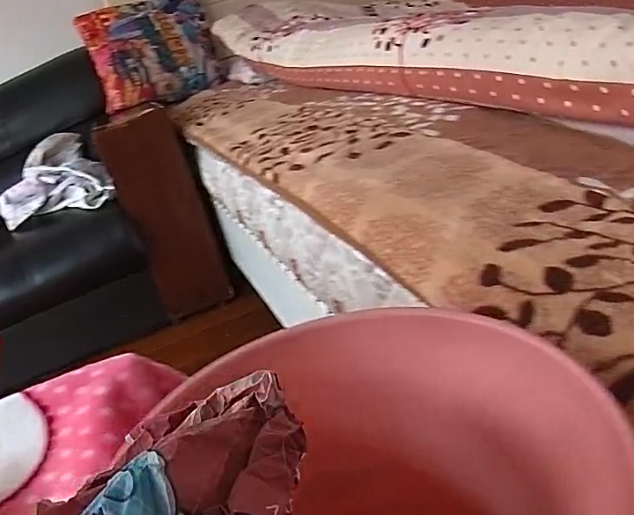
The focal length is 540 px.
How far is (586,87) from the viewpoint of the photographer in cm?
47.6

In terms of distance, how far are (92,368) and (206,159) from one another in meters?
0.92

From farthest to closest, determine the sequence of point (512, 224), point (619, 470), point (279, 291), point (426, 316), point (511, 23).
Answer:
point (279, 291), point (511, 23), point (512, 224), point (426, 316), point (619, 470)

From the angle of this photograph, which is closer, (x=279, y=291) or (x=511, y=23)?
(x=511, y=23)

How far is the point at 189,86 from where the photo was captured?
63.28 inches

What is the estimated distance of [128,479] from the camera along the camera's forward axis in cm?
11.1

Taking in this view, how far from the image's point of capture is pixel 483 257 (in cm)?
37.5

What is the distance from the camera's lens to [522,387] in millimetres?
250

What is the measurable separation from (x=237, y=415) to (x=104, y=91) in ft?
5.36

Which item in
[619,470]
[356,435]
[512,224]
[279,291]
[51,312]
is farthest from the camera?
[51,312]

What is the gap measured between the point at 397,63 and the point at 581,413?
26.58 inches

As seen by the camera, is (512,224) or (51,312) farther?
(51,312)

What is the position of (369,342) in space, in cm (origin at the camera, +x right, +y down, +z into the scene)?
(2.9, 4.5, 29.1)

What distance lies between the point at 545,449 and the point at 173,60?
1.59 m

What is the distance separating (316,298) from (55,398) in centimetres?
48.4

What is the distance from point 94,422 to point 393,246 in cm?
27.3

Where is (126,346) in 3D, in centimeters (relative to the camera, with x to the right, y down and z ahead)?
(-49.5, 22.4, 133.9)

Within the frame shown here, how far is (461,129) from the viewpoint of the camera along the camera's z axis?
61.1 centimetres

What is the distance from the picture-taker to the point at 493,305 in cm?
33.7

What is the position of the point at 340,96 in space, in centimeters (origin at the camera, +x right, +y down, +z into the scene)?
(5.2, -29.8, 97.1)

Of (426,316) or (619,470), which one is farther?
(426,316)

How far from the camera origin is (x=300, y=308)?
2.896 feet

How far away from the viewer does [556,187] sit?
0.42 meters
